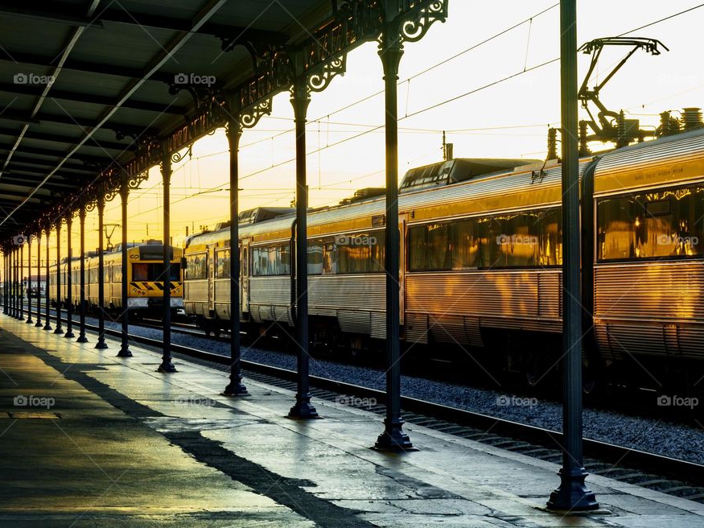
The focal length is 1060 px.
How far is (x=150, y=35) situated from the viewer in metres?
13.2

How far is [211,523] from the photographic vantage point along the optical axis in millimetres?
6226

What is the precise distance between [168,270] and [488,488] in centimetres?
1360

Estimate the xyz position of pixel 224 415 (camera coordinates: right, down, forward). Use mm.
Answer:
(-1453, 1723, 11985)

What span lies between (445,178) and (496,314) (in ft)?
11.7

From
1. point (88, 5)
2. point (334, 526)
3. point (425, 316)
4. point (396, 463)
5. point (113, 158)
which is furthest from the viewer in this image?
point (113, 158)

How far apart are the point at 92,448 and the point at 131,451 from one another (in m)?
0.38

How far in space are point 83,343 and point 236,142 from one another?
14.5 metres

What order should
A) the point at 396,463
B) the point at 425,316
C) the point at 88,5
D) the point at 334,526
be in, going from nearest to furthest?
the point at 334,526, the point at 396,463, the point at 88,5, the point at 425,316

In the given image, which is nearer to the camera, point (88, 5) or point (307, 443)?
point (307, 443)

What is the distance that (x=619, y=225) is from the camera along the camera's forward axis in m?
13.6

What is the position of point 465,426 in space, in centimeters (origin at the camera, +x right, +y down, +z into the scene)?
(133, 191, 1241)

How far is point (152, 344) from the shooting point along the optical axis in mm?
29581

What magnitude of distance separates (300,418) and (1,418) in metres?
3.25

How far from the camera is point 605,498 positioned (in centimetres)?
785

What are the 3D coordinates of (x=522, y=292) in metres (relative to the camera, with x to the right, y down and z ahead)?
(2.53, 0.42, 15.68)

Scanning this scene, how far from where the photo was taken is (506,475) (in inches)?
342

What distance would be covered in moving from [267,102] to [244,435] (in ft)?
17.8

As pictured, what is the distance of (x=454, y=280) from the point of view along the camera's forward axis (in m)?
17.7

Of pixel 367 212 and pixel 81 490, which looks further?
pixel 367 212

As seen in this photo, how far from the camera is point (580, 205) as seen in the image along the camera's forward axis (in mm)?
14449

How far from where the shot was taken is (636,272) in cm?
1317

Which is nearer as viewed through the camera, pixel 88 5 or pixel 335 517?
pixel 335 517
